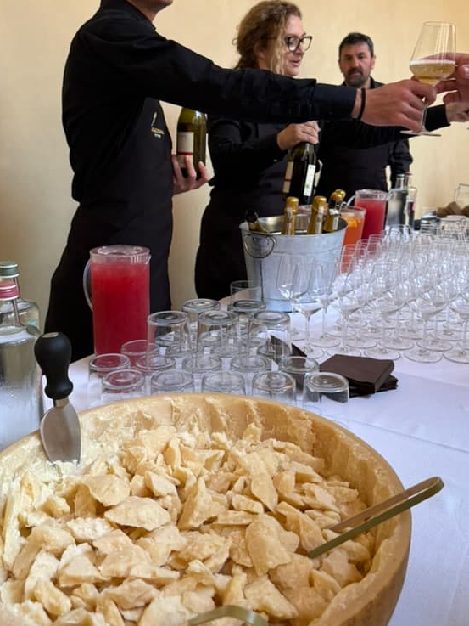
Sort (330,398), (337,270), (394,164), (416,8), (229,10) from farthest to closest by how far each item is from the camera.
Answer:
(416,8) > (394,164) > (229,10) > (337,270) > (330,398)

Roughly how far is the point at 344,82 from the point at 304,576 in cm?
328

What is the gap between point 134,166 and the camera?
66.0 inches

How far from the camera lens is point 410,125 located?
58.0 inches

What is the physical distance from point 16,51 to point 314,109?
111 centimetres

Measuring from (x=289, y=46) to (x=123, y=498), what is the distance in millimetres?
2097

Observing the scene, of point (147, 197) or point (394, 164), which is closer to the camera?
point (147, 197)

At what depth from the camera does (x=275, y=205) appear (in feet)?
7.51

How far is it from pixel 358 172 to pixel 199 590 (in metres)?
2.81

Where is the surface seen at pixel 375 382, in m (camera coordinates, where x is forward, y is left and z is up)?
(1.06, -0.24, -0.12)

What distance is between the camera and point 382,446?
91 cm

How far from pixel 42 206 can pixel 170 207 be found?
0.57 metres

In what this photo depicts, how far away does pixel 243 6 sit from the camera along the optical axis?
2940 millimetres

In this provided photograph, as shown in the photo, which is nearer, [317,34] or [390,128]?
[390,128]

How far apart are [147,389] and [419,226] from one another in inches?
72.1

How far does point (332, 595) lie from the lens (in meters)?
0.53

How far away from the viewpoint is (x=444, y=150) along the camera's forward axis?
5.93 m

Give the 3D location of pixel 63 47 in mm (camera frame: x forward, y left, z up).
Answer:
(2087, 595, 919)

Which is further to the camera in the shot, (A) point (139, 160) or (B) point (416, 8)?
(B) point (416, 8)

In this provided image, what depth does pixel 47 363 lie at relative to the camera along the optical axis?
2.22ft

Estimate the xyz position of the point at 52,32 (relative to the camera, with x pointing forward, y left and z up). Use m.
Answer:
(2.04, 0.62, 0.95)

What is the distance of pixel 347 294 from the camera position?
4.45 feet

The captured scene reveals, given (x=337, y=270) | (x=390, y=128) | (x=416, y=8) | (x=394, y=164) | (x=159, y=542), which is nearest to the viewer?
(x=159, y=542)
